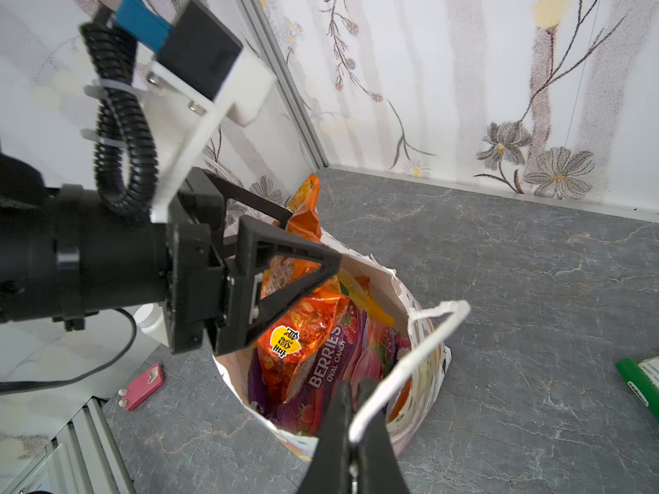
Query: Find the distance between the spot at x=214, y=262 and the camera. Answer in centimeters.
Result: It's about 14.5 centimeters away.
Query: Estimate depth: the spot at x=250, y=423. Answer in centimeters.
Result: Roughly 44.9 centimeters from the viewpoint.
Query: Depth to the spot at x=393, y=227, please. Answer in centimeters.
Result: It's about 57.3 centimeters away.
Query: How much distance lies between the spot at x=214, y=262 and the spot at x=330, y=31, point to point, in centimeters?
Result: 58.1 centimeters
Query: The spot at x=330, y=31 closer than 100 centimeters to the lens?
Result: Yes.
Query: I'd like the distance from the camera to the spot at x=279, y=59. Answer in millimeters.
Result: It's roughly 668 millimeters from the lens.
